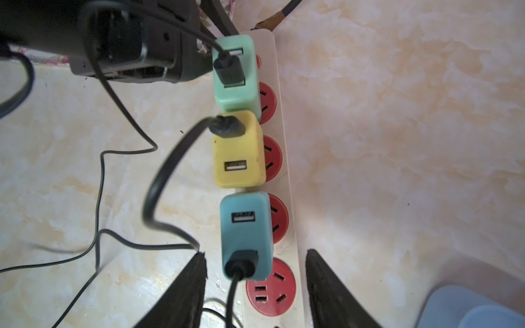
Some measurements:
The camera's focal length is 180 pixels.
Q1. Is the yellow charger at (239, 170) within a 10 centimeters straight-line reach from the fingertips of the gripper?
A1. Yes.

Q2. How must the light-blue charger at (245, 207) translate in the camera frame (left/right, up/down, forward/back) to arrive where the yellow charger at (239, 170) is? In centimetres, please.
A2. Left 0.3 centimeters; up 1.9 centimeters; forward 0.3 centimeters.

